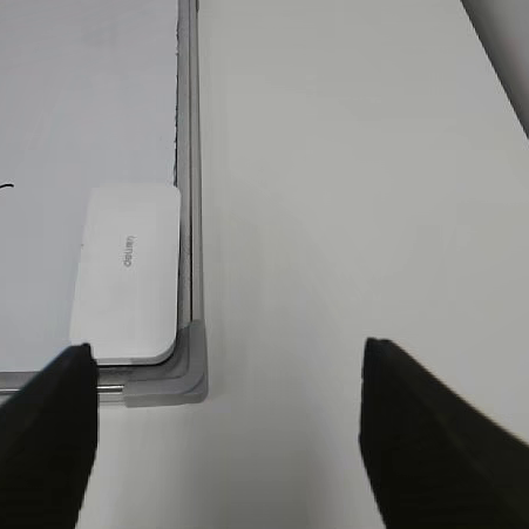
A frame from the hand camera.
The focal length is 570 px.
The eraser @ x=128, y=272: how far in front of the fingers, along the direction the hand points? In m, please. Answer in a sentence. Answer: Along the tool axis, the eraser @ x=128, y=272 sits beyond the tool tip by 0.220m.
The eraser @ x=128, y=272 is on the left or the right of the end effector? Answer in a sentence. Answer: With the gripper as reference, the eraser @ x=128, y=272 sits to the left.
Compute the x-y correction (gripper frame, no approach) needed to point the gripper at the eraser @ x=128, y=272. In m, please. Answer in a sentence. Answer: To line the gripper up with the eraser @ x=128, y=272 in its own frame, it should move 0.057m to the left and 0.080m down.
